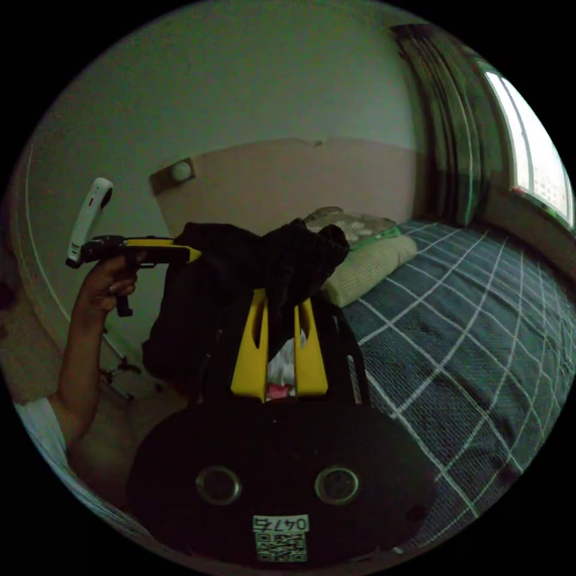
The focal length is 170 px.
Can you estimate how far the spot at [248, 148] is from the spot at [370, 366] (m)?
0.850 m

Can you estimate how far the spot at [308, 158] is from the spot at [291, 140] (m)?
0.118 m

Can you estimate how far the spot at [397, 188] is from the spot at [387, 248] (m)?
0.775 m

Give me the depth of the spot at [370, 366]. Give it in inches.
13.3 in

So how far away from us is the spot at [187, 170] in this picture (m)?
0.477 m

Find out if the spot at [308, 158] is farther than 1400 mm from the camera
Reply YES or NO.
NO

